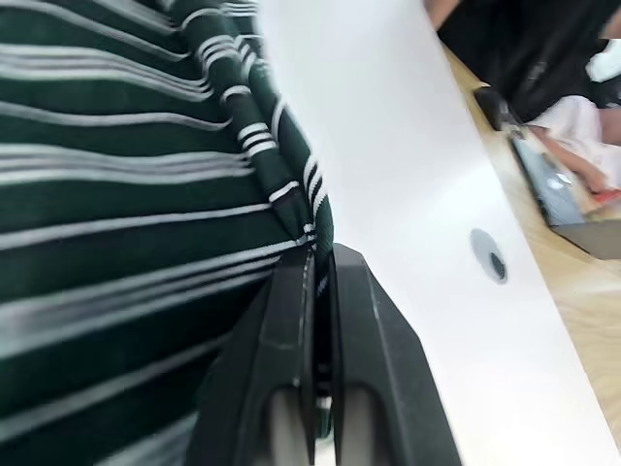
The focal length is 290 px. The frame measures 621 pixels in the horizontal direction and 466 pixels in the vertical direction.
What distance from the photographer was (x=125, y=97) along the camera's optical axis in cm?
9.2

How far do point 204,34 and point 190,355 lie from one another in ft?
0.372

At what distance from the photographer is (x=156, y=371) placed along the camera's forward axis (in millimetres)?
72

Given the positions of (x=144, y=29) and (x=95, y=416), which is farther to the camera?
(x=144, y=29)

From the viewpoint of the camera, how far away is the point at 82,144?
0.261 ft

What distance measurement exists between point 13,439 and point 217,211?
7.9cm

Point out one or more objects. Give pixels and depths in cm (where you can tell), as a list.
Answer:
- wooden desk [571, 282]
- T-shirt [115, 195]: 7.9 cm

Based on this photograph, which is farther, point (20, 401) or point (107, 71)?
point (107, 71)

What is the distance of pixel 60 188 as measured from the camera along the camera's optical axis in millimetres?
73

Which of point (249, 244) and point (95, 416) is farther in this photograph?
point (249, 244)

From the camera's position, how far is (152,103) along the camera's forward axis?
96mm

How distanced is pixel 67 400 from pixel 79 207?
0.045 metres

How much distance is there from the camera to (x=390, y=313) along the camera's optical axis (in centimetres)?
6.2

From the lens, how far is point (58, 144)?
0.077 meters

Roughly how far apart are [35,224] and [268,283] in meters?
0.056

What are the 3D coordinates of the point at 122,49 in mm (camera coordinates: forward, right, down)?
(98, -63, -66)

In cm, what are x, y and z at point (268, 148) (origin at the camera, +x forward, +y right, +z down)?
(10.2, -1.5, -3.4)

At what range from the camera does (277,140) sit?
10.3 cm
